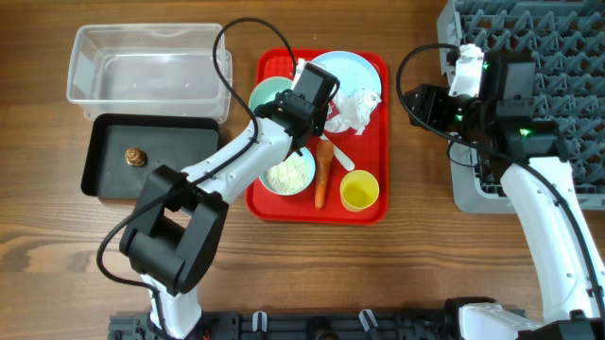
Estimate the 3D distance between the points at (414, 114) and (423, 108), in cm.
1.7
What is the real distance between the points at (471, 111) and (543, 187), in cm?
18.2
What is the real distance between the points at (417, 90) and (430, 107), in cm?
4.7
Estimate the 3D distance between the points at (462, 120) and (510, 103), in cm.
8.4
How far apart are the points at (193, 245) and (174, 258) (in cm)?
3.2
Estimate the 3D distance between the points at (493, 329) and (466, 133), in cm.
26.9
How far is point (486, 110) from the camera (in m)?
0.588
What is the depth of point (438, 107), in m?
0.651
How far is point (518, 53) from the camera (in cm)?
56.4
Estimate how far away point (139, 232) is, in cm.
48.2
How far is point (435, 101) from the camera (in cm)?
64.6
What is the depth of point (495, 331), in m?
0.567
